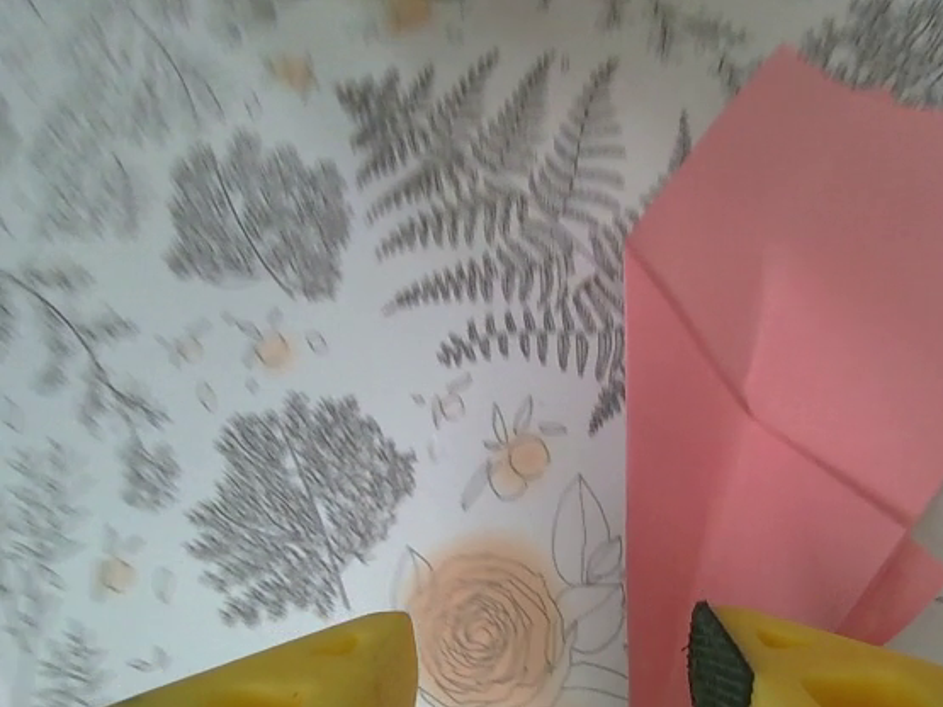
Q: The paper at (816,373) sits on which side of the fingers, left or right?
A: right
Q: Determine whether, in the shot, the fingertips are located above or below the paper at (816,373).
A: below
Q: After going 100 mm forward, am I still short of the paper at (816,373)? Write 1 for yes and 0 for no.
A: 0
